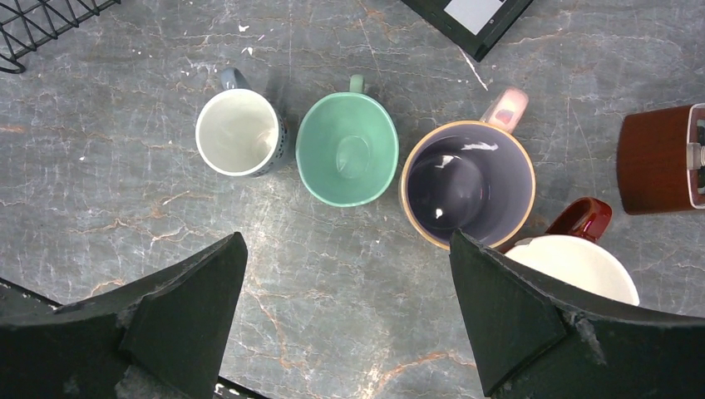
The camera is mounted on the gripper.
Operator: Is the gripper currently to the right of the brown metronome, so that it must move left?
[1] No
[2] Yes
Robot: [1]
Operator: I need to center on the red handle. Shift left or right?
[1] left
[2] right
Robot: [2]
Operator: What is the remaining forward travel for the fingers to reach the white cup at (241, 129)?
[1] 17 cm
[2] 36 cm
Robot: [1]
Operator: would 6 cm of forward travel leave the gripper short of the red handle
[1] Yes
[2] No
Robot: [1]
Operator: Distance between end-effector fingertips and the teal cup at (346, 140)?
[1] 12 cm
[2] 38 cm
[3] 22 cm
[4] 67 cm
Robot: [3]
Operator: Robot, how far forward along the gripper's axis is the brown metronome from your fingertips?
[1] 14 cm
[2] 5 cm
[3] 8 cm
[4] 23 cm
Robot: [1]
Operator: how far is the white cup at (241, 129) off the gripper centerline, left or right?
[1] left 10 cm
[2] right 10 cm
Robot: [1]
